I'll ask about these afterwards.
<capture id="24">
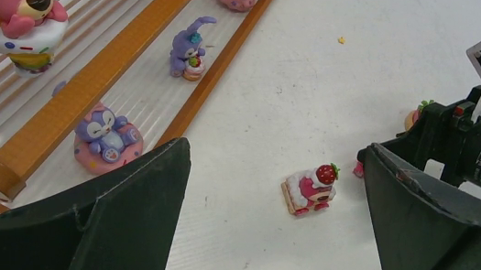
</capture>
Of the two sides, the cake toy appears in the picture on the left.
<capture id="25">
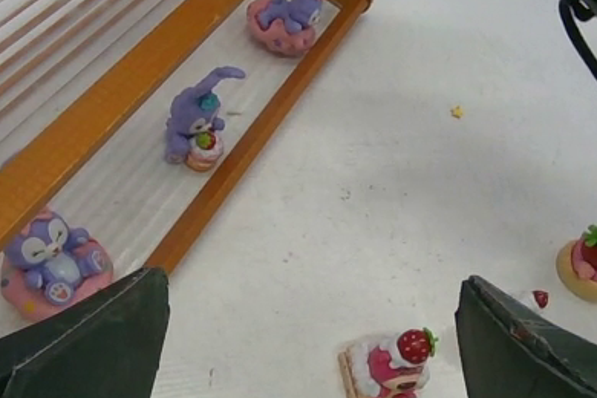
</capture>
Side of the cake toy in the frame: right.
